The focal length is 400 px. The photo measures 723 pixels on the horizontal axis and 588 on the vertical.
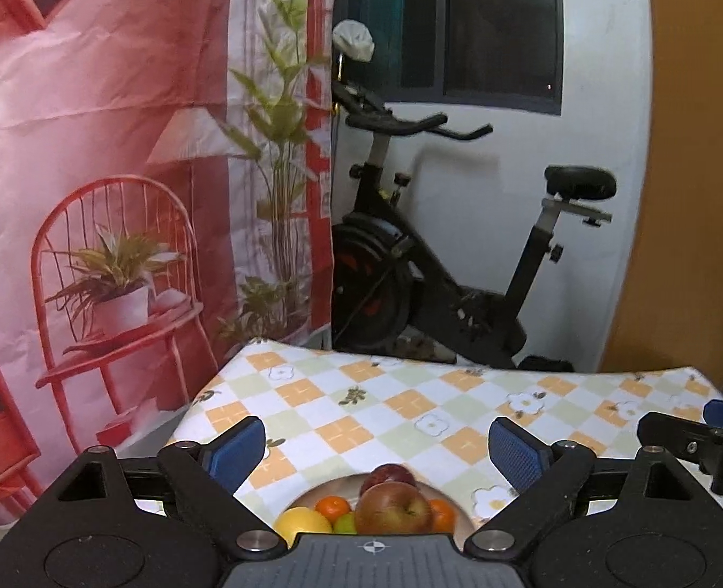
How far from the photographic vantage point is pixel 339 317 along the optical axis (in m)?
1.498

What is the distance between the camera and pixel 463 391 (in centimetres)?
57.0

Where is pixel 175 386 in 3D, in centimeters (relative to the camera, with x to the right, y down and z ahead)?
(-47.0, 22.5, 91.2)

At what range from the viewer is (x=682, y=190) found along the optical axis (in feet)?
1.745

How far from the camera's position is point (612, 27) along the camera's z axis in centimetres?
89.0

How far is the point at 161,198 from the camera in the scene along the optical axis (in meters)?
0.782

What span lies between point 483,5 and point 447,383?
4.774 ft

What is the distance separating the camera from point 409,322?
4.608 feet

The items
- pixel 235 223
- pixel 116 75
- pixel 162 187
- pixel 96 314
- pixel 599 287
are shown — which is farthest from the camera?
pixel 599 287

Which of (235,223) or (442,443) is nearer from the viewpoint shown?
(442,443)

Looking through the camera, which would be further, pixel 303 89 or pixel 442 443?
pixel 303 89

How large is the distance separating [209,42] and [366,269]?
2.887ft

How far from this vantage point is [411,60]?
4.898 ft

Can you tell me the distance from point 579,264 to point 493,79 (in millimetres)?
760

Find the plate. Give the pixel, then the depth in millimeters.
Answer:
(464,520), 329 millimeters

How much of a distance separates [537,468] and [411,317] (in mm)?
1304

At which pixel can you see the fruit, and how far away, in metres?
[392, 507], 0.269 metres

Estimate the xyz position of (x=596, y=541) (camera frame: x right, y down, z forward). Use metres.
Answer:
(0.040, 0.041, 0.049)

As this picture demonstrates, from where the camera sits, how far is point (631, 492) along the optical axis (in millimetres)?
61
